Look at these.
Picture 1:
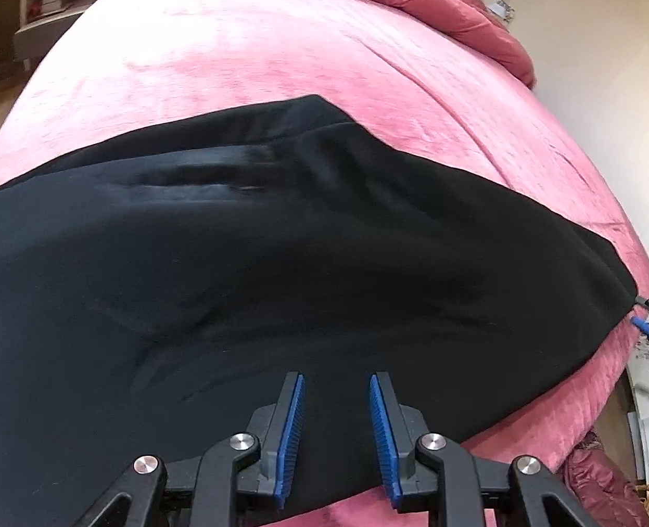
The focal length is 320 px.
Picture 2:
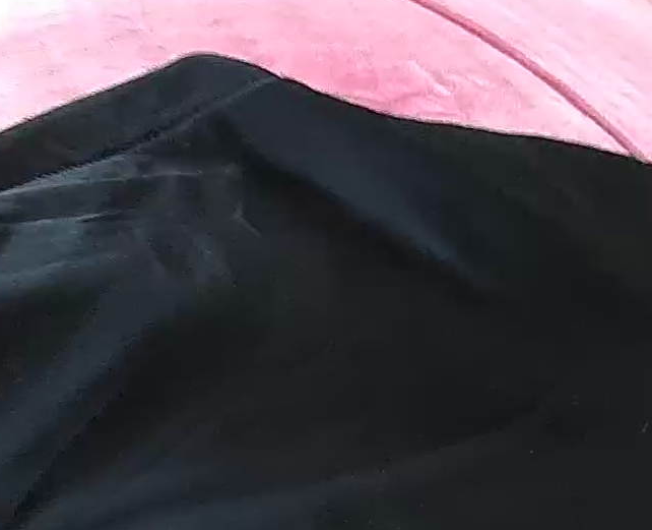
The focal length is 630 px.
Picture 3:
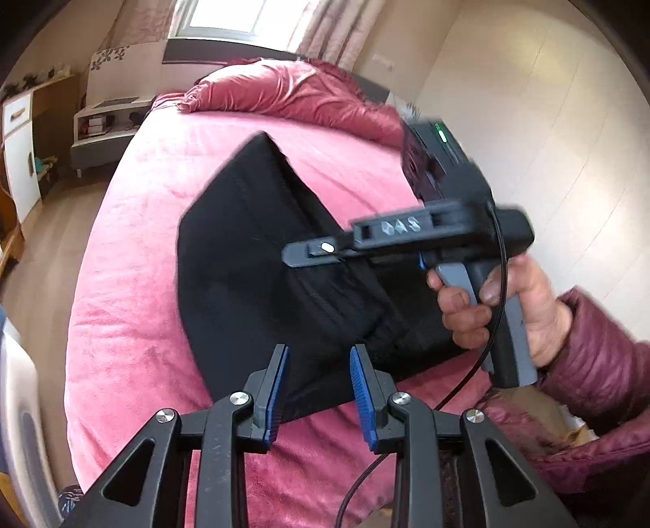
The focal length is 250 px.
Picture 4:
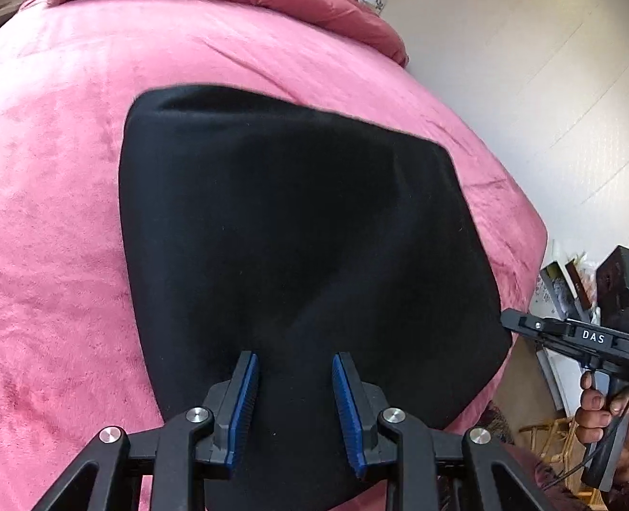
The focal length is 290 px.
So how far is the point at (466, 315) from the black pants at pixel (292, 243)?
0.152 m
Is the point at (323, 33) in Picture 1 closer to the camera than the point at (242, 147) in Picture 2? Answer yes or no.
no
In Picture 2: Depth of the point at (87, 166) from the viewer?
0.214 m
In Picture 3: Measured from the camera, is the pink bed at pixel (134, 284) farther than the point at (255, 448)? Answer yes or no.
yes
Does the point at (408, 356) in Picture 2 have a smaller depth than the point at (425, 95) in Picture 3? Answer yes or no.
yes
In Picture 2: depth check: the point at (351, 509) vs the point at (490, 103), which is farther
the point at (490, 103)
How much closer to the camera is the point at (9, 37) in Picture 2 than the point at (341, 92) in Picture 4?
0.164 m
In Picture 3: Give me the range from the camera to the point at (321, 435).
0.228 m
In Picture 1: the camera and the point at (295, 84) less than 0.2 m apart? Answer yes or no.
no
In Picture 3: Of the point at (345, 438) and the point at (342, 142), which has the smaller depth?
the point at (345, 438)
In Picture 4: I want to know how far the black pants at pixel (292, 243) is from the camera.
0.161 m
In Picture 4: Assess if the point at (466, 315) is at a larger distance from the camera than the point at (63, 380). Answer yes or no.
yes
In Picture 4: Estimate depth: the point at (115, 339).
0.138 m
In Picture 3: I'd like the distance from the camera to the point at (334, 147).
0.871 m
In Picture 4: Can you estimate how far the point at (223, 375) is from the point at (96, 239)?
0.129 m
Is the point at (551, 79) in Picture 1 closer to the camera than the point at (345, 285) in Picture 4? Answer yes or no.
no
